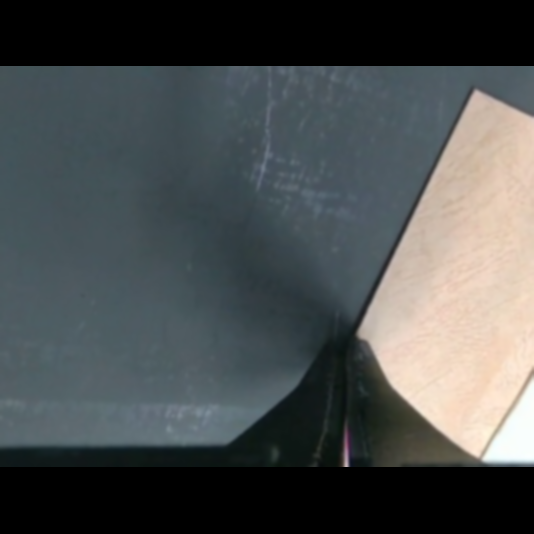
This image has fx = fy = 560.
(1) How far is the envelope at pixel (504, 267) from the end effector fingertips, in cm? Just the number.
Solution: 5.2
